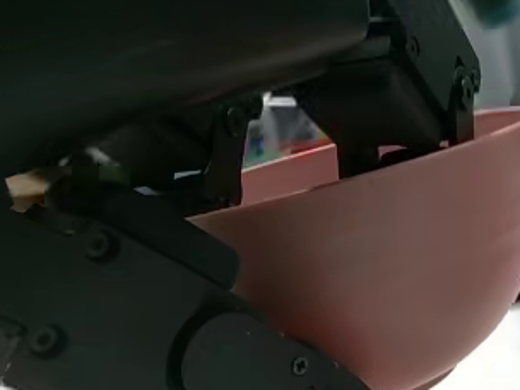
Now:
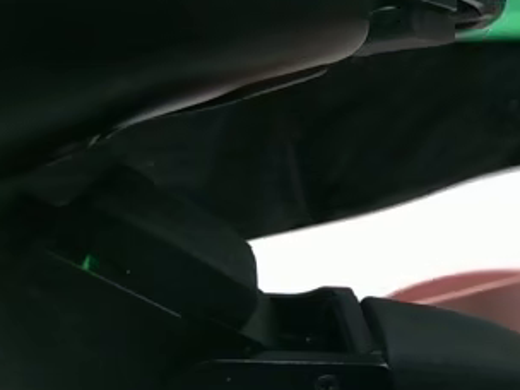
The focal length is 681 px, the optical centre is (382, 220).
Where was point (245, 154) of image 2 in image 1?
hidden
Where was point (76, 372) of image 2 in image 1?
on the gripper
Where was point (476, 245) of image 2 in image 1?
out of view
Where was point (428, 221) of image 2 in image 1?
out of view
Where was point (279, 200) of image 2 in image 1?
out of view
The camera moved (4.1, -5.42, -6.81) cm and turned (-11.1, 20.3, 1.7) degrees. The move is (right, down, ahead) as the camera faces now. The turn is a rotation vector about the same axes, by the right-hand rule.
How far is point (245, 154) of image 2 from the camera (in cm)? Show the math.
Match in image 1: hidden, so can't triangulate
Estimated depth ~ 97.9 cm
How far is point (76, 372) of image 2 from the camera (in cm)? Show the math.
Match in image 1: it moves with the camera, so can't triangulate
Estimated depth ~ 8.1 cm
